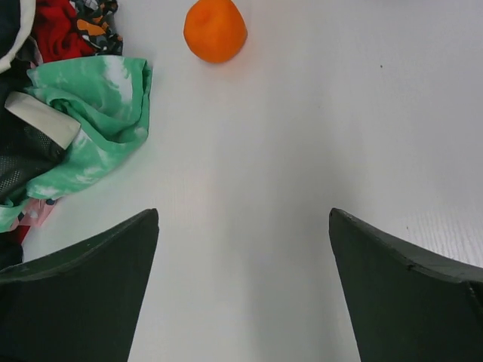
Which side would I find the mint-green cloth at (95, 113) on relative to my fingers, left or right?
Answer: left
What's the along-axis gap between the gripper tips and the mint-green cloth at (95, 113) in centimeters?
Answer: around 23.0 centimeters
